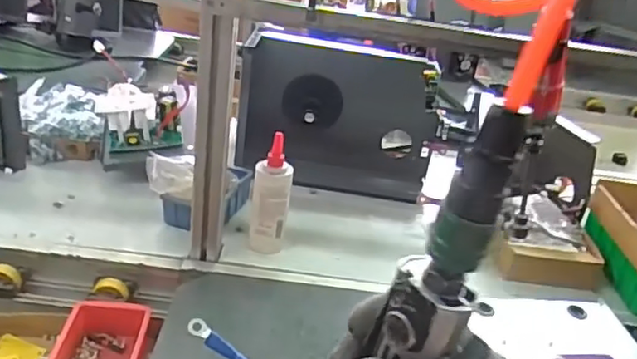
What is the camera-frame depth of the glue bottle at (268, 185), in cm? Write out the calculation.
Edges: (279, 130), (263, 253)
Physical size parallel to the image plane ≈ 17.6 cm
Size in the image = √((279 − 263)² + (253 − 130)²) = 124 px
Focal length ≈ 610 px
Distance = focal length × physical size / size in the image = 610 × 17.6 / 124 = 86.6 cm
